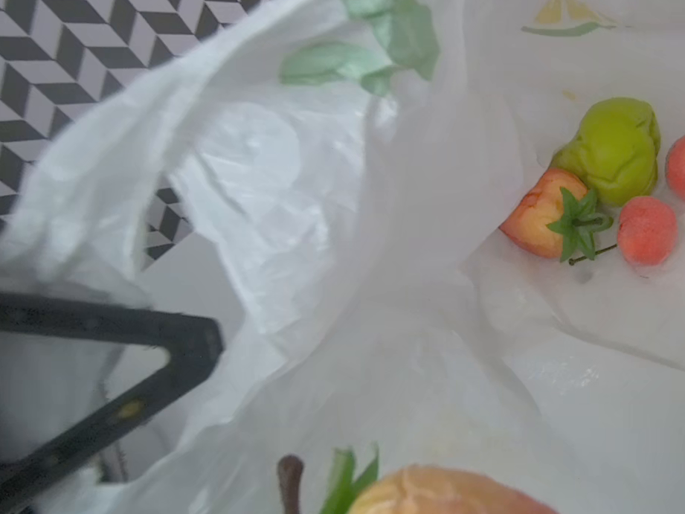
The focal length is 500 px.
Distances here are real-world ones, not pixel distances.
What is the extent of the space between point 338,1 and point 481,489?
100mm

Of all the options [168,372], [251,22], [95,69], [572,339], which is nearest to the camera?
[251,22]

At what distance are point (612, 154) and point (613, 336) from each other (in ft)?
0.352

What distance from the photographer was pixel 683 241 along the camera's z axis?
11.22 inches

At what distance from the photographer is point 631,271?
0.294m

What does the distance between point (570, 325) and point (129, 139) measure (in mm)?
262

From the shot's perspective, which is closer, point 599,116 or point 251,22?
point 251,22

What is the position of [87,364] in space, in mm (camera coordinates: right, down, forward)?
(-68, 28, 158)

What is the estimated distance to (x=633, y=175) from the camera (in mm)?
283

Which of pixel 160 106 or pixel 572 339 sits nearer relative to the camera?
pixel 160 106

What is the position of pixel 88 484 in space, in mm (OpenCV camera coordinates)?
(-68, 60, 159)

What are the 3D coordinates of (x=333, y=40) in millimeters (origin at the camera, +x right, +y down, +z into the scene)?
(-1, -48, 121)

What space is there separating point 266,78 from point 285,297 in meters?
0.052

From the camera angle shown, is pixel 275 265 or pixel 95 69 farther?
pixel 95 69

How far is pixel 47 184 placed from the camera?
0.488 feet

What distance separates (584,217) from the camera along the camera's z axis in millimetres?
298

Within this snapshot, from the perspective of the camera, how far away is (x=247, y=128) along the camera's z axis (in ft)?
0.441

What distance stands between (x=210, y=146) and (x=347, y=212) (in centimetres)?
3.9

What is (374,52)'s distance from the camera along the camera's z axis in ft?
0.398

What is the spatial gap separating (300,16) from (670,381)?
0.261m

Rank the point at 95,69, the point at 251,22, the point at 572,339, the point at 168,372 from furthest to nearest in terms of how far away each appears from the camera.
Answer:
the point at 95,69 > the point at 572,339 > the point at 168,372 > the point at 251,22

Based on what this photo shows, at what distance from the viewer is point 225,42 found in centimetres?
12.2

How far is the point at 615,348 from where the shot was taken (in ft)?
0.911
